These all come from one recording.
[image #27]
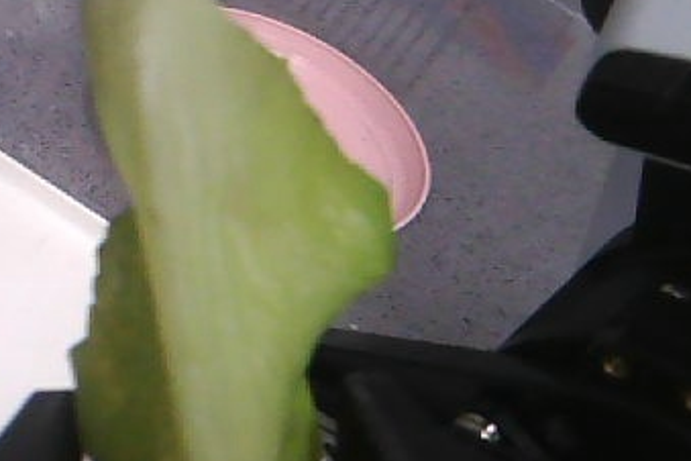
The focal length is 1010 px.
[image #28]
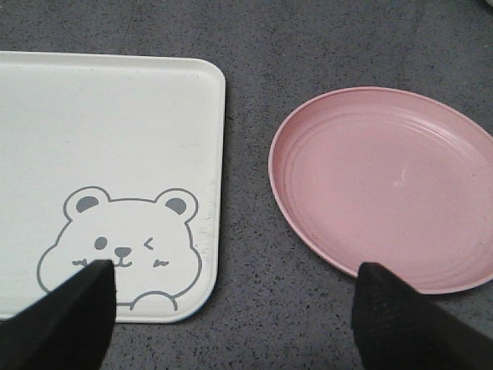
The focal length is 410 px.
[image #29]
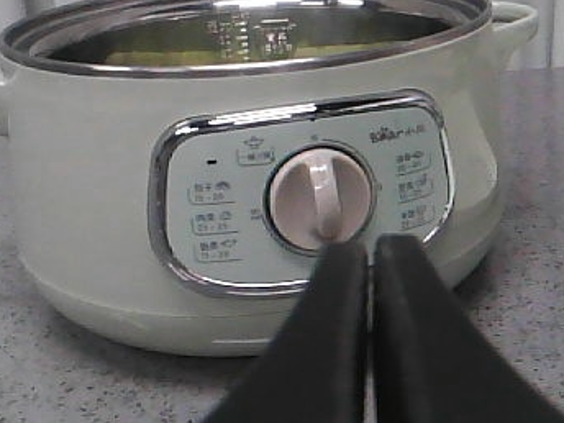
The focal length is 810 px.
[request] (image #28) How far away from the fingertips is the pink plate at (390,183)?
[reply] That's about 263 millimeters.
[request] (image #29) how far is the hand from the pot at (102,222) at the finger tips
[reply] The gap is 220 millimeters.
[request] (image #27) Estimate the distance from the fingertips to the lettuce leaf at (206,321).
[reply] About 25 millimeters straight-line.
